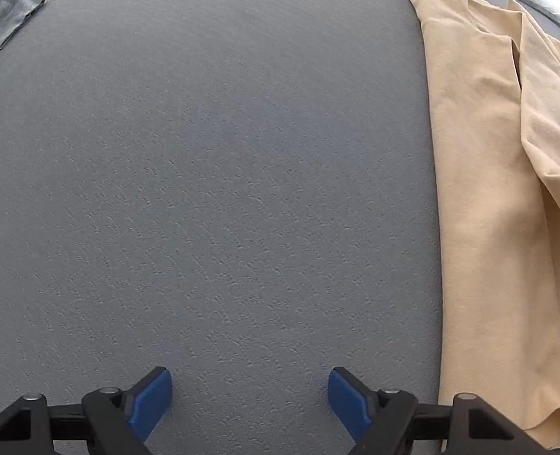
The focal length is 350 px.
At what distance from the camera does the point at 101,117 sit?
0.210m

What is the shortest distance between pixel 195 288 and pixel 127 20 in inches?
10.03

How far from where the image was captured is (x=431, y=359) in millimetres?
167

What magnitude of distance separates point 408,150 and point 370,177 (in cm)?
3.8

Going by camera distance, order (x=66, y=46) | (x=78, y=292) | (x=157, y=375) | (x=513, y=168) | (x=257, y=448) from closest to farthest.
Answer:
(x=157, y=375) < (x=257, y=448) < (x=78, y=292) < (x=513, y=168) < (x=66, y=46)

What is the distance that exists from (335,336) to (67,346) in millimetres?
141

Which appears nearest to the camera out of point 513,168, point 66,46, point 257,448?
point 257,448

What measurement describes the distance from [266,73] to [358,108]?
0.068 m

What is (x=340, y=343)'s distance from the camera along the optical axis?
16.7 centimetres

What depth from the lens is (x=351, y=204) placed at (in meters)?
0.196

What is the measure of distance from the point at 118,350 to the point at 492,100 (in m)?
0.312

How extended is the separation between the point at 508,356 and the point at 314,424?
0.112 meters

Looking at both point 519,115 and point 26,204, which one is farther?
point 519,115

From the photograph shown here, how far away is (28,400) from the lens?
2.87 inches

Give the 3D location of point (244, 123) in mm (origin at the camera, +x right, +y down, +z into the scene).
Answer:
(-21, -66, 212)

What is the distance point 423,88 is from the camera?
0.800ft

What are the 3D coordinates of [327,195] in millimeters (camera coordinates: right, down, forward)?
(27, -18, 197)

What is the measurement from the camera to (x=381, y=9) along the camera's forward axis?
28.7 centimetres

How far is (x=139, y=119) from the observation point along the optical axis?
210 millimetres

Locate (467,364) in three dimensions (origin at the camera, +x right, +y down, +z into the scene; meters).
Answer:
(0.098, 0.065, 0.152)

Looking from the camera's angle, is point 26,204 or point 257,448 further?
point 26,204

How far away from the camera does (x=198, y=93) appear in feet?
0.724

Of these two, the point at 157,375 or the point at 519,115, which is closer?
the point at 157,375
